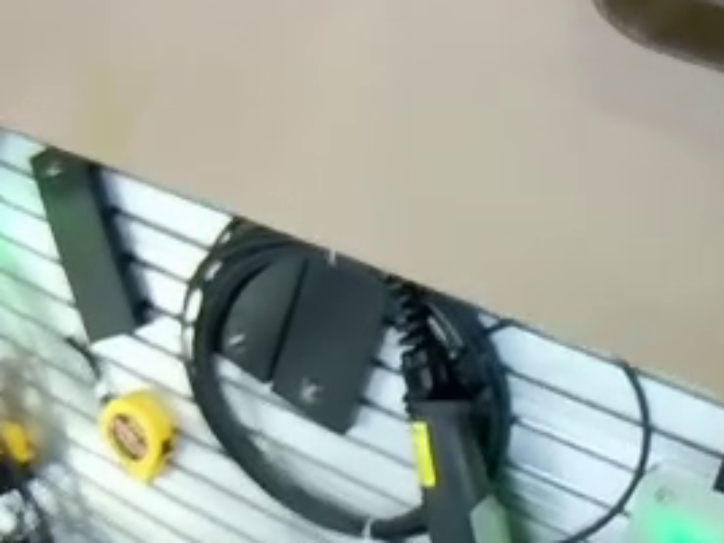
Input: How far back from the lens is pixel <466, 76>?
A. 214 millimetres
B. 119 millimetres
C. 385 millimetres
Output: C
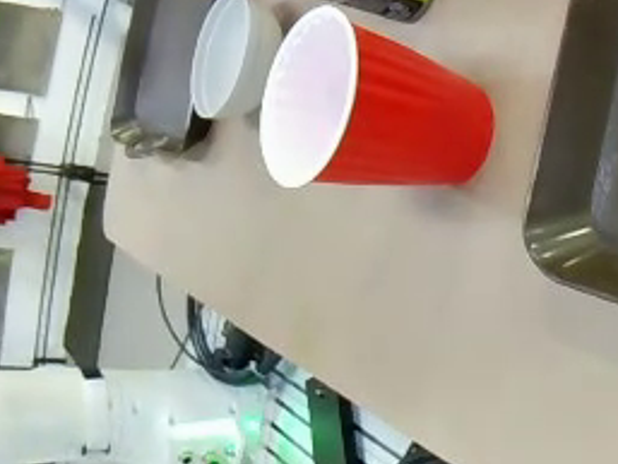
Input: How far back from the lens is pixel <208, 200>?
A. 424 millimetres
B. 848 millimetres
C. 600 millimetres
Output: B
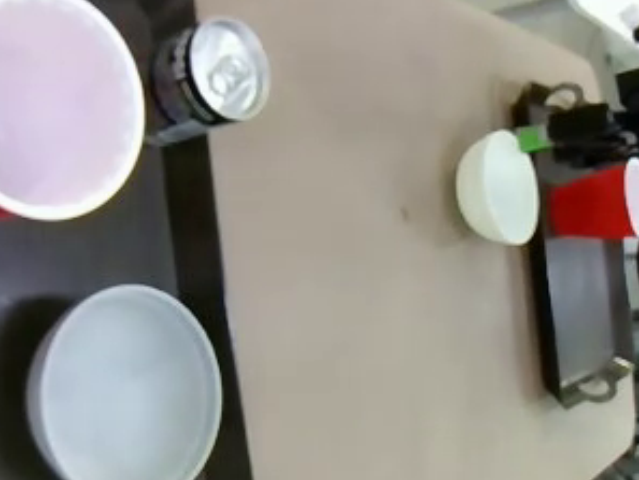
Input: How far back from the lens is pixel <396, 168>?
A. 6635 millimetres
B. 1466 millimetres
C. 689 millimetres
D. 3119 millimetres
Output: C
